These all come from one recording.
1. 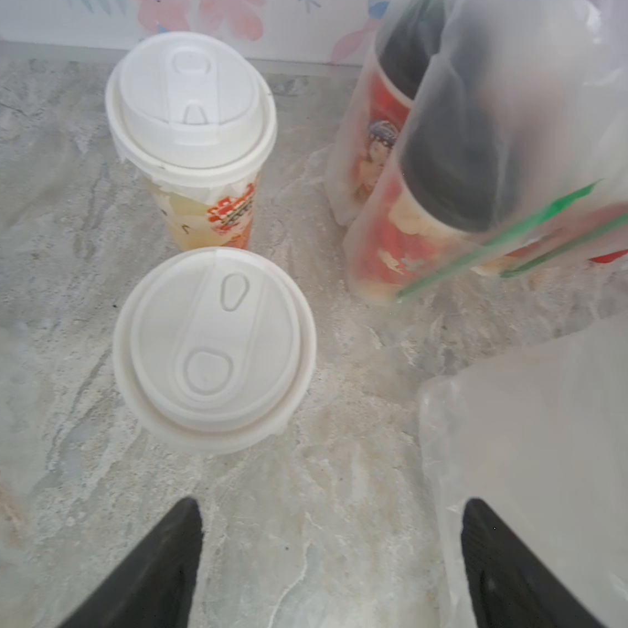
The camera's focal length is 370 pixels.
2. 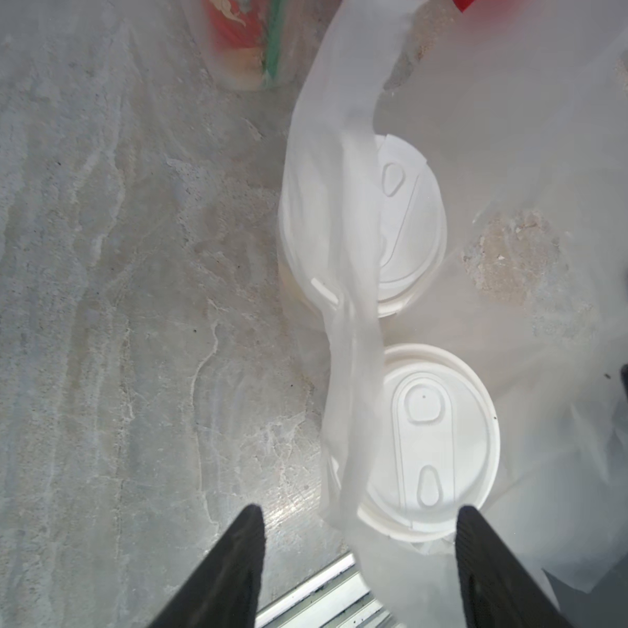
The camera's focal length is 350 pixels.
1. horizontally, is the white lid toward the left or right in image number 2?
right
